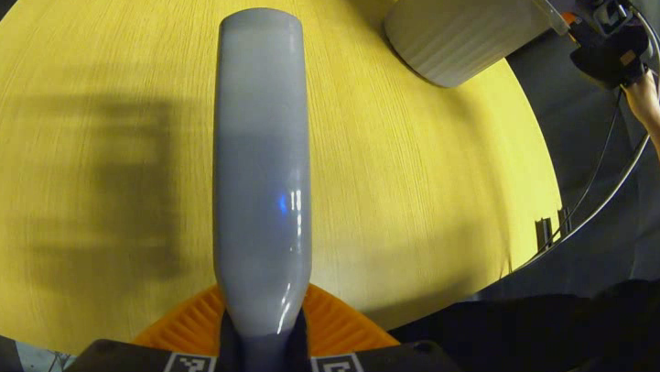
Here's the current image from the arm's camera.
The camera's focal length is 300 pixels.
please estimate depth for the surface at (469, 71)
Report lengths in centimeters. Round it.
approx. 40 centimeters
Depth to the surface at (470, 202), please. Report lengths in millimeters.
approx. 419 millimeters
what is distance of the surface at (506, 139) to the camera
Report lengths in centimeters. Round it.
approx. 53 centimeters
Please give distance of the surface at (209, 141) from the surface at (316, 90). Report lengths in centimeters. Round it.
approx. 15 centimeters
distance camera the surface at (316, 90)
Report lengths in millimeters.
approx. 337 millimeters
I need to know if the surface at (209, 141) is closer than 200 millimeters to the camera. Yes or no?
no
